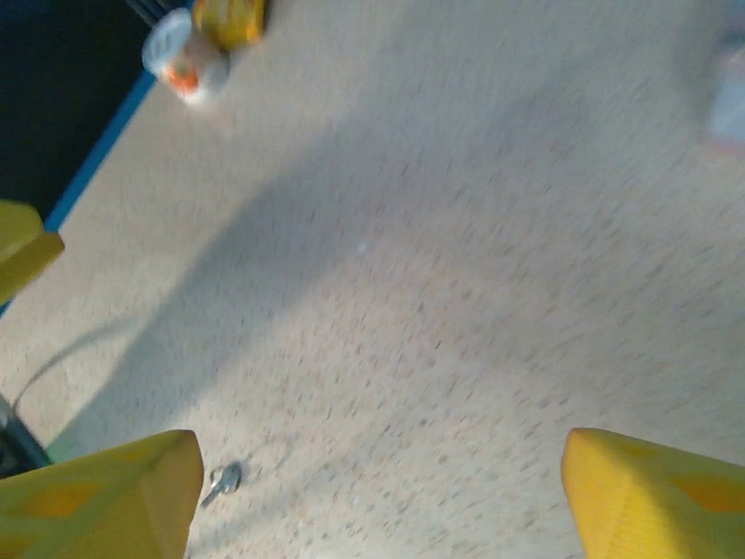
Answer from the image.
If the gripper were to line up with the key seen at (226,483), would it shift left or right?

Left

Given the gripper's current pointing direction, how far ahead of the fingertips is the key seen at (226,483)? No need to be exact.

0.15 m

